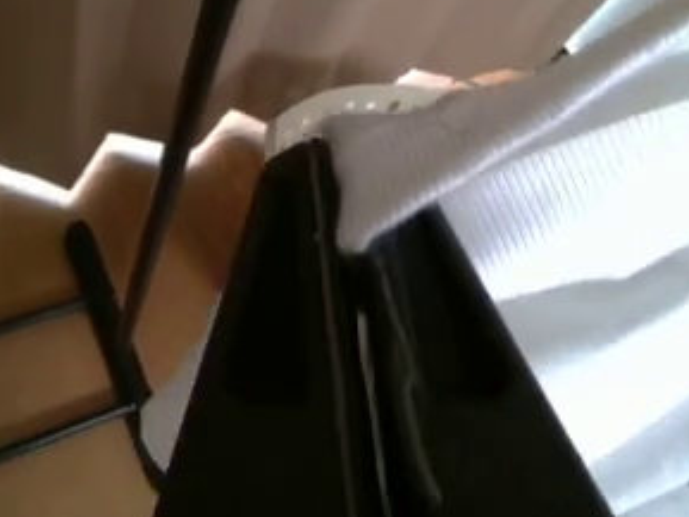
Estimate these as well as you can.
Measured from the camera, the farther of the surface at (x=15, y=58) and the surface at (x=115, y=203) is the surface at (x=115, y=203).
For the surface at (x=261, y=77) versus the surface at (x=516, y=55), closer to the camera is the surface at (x=261, y=77).
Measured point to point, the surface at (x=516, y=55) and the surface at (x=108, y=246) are 80 cm apart.
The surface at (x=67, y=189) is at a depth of 112 cm.
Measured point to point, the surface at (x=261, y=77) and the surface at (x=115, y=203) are 31 cm apart.
